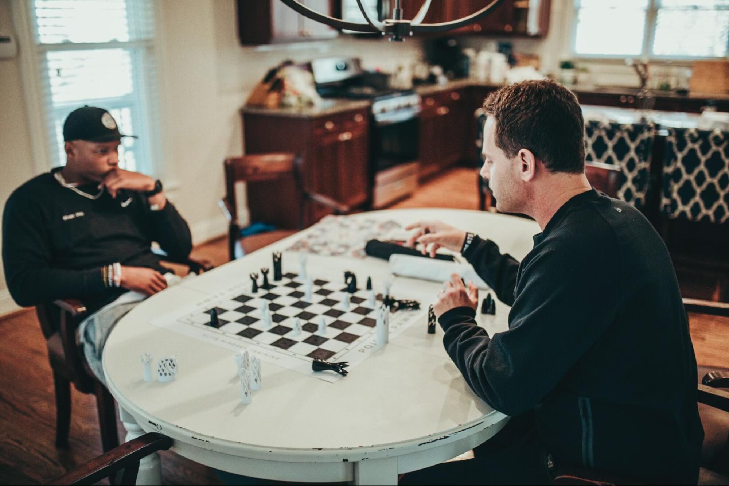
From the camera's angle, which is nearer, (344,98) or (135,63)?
(135,63)

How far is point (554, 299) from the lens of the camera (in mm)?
1205

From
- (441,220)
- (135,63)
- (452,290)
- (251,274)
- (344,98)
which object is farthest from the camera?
(344,98)

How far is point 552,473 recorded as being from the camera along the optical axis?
135 cm

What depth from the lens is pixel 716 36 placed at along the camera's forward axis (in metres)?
6.21

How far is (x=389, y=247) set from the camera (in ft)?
7.22

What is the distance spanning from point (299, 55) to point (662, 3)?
3.87m

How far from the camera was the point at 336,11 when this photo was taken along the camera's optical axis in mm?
4855

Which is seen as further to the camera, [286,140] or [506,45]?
[506,45]

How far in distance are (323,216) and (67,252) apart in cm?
277

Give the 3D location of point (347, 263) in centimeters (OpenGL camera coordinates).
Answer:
(-6, -7, -220)

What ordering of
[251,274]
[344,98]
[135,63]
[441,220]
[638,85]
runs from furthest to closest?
1. [638,85]
2. [344,98]
3. [135,63]
4. [441,220]
5. [251,274]

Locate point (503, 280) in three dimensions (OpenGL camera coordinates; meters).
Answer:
(0.39, -0.11, -1.79)

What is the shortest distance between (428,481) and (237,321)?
2.18 feet

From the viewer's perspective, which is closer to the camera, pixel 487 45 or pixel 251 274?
pixel 251 274

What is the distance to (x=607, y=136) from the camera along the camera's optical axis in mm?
3914

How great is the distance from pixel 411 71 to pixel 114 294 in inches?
192

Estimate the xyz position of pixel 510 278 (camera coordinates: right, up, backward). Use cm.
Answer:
(41, -10, -178)

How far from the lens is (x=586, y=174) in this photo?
2.65 metres

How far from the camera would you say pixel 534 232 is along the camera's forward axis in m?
2.44

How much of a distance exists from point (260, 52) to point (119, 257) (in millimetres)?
2828

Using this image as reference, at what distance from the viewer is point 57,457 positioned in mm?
2234

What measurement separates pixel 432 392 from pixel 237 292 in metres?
0.80
